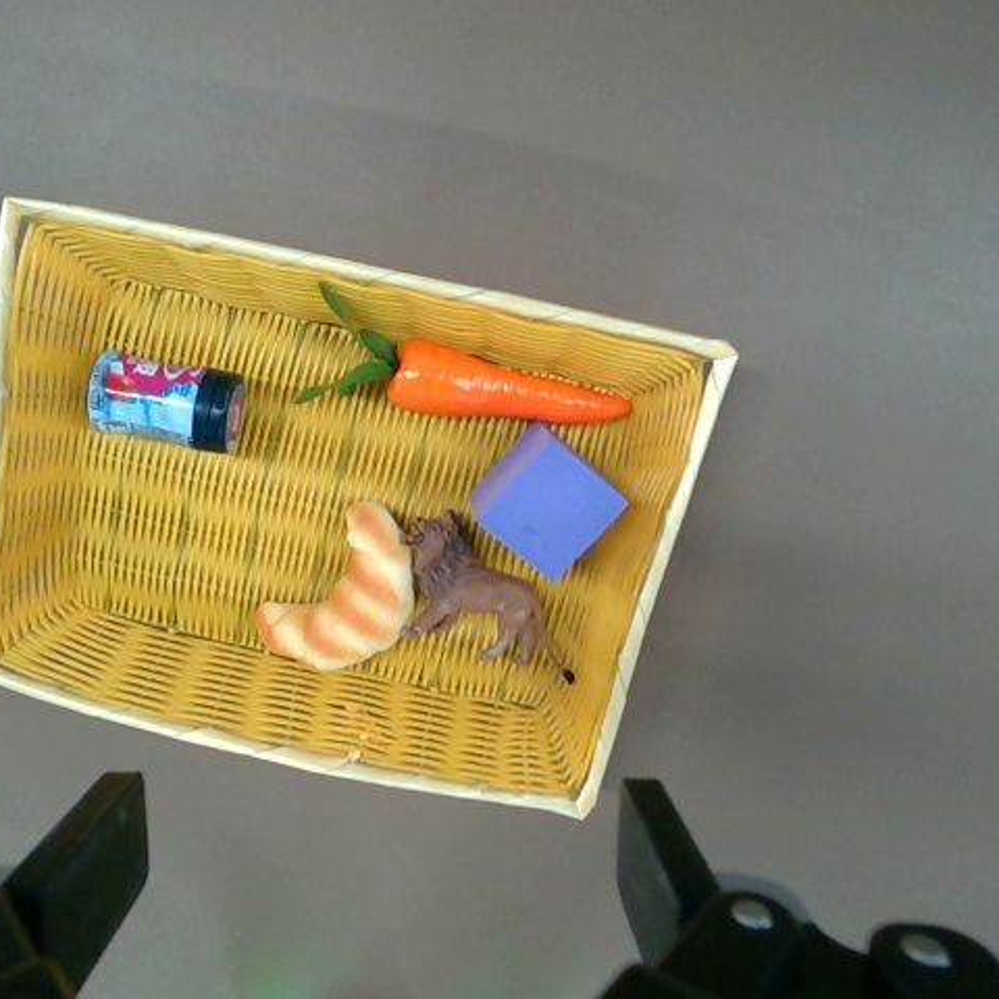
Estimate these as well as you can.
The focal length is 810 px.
<question>Tool frame: the carrot near (436, 379)'s up/down offset from the tool axis? Reply in plain English.</question>
<answer>In the end effector frame, the vertical misalignment between the approach axis and the carrot near (436, 379) is 94 mm up.</answer>
<question>Would you say the brown basket near (132, 552) is left or right of the gripper? Reply in plain English.</question>
<answer>Relative to the gripper, the brown basket near (132, 552) is on the left.</answer>
<question>Moving forward 300 mm along where it's aimed, does the hand stay short of the brown basket near (132, 552)?</question>
<answer>Yes.</answer>
